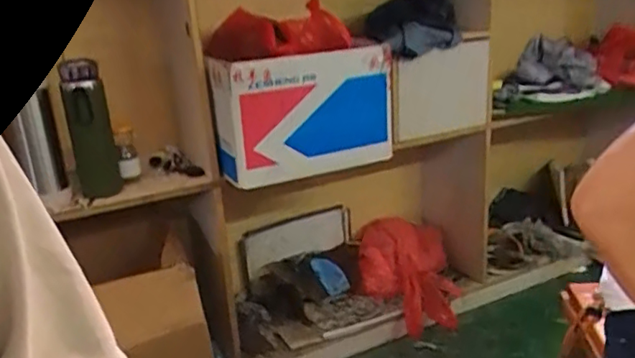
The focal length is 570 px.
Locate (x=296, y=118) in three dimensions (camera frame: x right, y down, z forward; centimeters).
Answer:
(-4.4, -12.7, 120.0)

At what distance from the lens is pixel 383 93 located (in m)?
1.20

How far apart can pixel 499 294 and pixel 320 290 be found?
59.5 cm

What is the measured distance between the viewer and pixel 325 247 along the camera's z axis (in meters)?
1.79

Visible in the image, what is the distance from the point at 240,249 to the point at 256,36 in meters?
0.63

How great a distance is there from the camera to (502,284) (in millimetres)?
1813

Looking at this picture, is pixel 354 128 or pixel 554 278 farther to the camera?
pixel 554 278

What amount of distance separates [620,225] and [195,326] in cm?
84.5

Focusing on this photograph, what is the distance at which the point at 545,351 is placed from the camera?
1585 mm

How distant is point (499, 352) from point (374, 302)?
1.210 feet

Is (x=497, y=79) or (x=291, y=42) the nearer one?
(x=291, y=42)

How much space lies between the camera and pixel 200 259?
1456mm

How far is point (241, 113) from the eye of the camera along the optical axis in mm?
1119

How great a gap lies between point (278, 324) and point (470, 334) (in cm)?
54.1

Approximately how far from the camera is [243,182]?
3.888 ft

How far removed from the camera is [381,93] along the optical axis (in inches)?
47.38

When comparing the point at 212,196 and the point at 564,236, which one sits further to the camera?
the point at 564,236

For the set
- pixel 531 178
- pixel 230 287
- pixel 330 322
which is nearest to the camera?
pixel 230 287

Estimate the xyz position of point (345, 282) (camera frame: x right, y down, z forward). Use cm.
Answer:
(8.3, 30.5, 168.4)

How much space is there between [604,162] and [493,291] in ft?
3.90

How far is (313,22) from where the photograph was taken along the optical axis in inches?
50.06

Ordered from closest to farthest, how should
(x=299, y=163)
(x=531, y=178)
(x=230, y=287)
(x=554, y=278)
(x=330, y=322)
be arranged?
1. (x=299, y=163)
2. (x=230, y=287)
3. (x=330, y=322)
4. (x=554, y=278)
5. (x=531, y=178)

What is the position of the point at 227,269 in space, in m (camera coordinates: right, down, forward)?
(-0.217, 0.217, 1.381)
